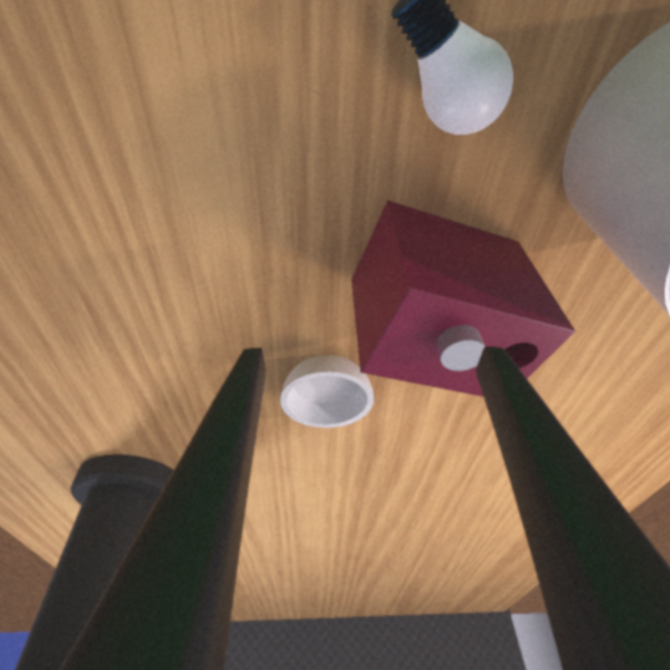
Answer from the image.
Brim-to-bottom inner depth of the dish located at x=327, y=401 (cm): 1.6
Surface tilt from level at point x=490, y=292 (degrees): 90
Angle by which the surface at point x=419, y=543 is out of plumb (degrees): 90
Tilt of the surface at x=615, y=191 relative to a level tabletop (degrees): 90
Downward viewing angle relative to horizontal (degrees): 45
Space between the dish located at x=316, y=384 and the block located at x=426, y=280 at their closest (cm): 5.6
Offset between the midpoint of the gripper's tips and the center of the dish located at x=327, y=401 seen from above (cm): 14.9
